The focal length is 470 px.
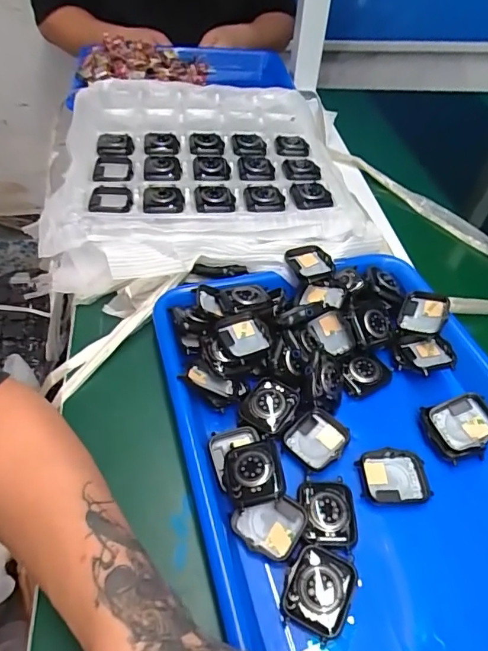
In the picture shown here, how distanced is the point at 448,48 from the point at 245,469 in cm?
144.1

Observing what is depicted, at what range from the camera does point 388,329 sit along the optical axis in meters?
0.40

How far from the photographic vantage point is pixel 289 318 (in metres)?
0.37

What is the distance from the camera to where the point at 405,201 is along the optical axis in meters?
0.58

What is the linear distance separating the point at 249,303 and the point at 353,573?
0.22 metres

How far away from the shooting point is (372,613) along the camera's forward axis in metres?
0.28

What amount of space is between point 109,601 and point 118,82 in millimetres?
620

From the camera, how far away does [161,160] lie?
0.50 metres

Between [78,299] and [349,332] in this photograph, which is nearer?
[349,332]

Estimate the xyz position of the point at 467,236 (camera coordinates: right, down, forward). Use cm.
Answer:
(25.2, -10.0, 53.0)

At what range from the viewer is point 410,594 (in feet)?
0.94

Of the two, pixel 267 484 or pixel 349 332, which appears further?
pixel 349 332

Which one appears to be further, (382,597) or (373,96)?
(373,96)

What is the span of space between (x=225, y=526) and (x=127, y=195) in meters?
0.32

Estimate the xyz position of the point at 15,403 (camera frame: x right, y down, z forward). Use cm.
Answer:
(-14.8, 5.0, 30.4)

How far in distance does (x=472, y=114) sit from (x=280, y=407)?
837 millimetres

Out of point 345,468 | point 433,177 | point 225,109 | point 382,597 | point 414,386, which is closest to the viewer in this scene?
point 382,597

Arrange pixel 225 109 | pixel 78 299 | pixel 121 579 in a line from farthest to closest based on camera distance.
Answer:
pixel 225 109 > pixel 78 299 > pixel 121 579

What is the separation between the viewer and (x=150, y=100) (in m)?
0.61

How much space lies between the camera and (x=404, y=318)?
41.4cm

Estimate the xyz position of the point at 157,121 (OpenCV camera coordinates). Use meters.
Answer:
(-0.104, -0.244, 0.564)

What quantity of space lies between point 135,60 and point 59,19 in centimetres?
44.6

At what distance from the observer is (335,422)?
355mm
